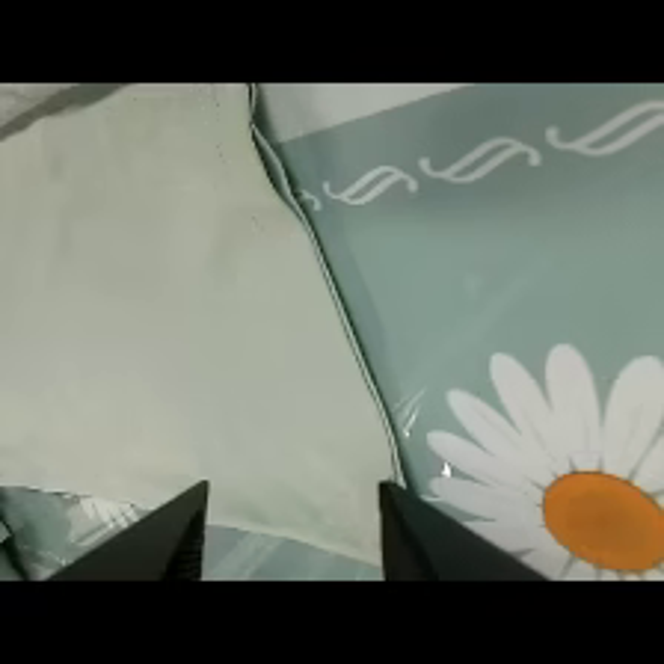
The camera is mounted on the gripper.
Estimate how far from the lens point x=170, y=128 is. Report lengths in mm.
249 millimetres

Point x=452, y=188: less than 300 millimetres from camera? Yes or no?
Yes

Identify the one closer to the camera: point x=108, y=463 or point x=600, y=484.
Point x=600, y=484

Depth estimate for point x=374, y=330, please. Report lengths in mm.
229 millimetres

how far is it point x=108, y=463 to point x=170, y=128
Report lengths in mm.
219 millimetres

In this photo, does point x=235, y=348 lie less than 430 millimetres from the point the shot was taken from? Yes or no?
Yes

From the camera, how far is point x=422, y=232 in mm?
200 millimetres

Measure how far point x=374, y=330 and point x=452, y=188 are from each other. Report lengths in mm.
58 millimetres

